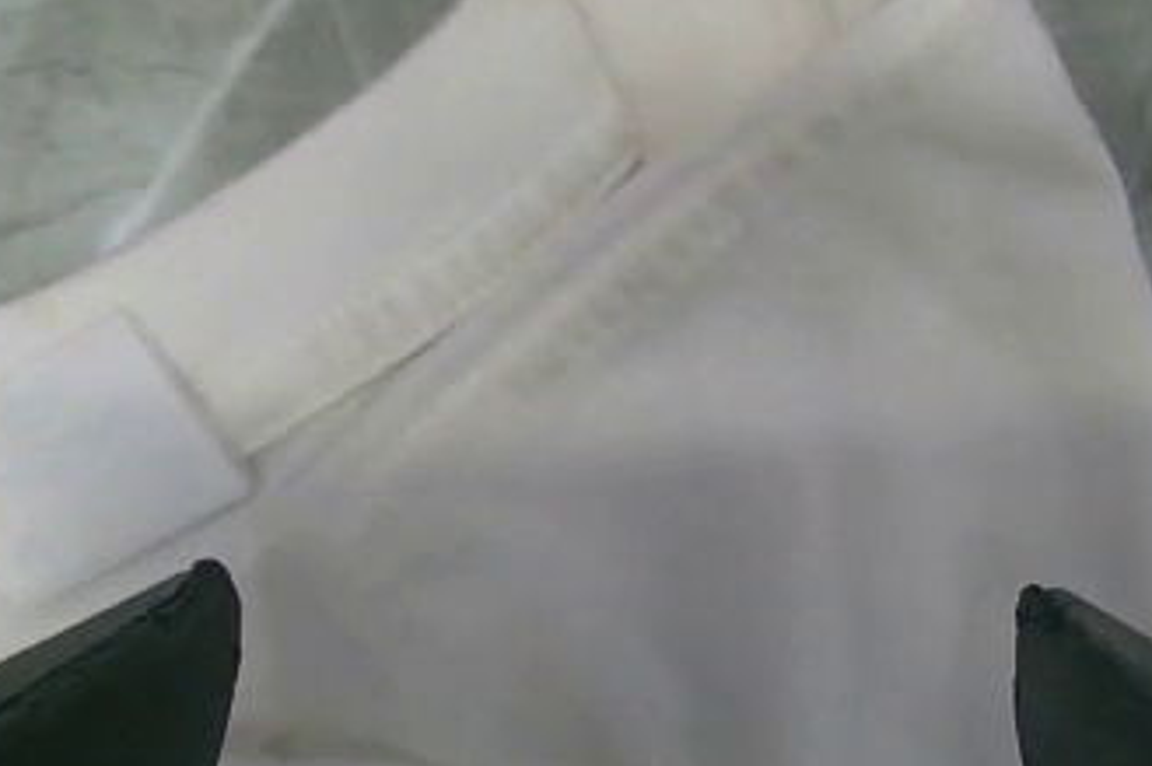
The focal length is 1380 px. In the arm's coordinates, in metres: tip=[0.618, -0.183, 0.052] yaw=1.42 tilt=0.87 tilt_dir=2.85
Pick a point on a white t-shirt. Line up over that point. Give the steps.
White t-shirt: pixel (635, 403)
Going straight down, the gripper lands at: (595, 582)
Offset right in the picture ~ 0.005 m
Offset up in the picture ~ 0.023 m
Picture right, in the arm's axes = (cos(yaw), sin(yaw)) = (cos(1.42), sin(1.42)) = (0.150, 0.989)
Picture up, in the arm's axes = (-sin(yaw), cos(yaw)) = (-0.989, 0.150)
Move = offset right * picture right + offset up * picture up = 0.005 * (0.150, 0.989) + 0.023 * (-0.989, 0.150) = (-0.022, 0.008) m
Goal = tip + move = (0.618, -0.183) + (-0.022, 0.008) = (0.596, -0.175) m
Length of the move = sqrt((-0.022)**2 + 0.008**2) = 0.023 m
Lined up to begin with (within 0.02 m)? 0.023 >= 0.02, so no
